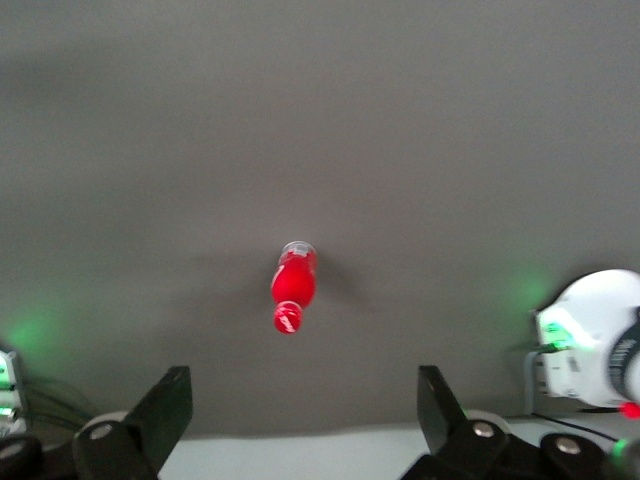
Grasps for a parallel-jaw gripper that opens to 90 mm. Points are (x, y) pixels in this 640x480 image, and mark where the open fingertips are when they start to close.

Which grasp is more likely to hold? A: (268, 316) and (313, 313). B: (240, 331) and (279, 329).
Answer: A

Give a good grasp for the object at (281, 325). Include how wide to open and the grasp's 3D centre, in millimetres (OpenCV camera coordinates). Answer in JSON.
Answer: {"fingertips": [[266, 304], [312, 312]], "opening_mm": 50, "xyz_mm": [-38, 74, 419]}

